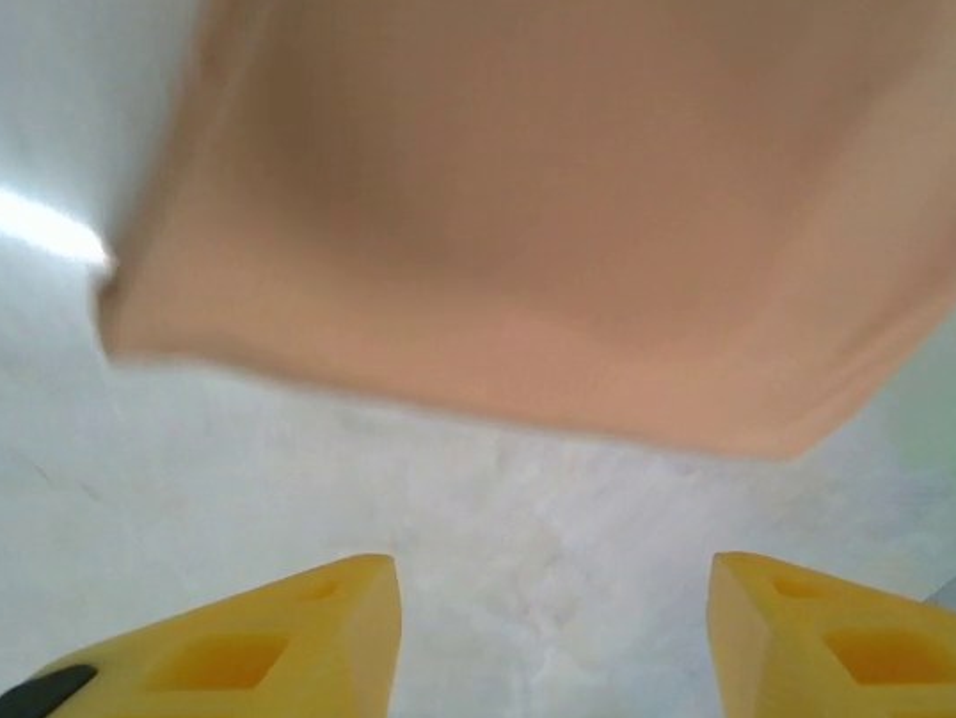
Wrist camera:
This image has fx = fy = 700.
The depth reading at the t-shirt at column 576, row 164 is 16.1 centimetres.
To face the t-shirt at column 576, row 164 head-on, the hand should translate 0.6 centimetres to the right and 3.5 centimetres up.
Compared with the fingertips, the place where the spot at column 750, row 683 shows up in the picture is lower.
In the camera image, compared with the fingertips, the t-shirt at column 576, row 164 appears higher.
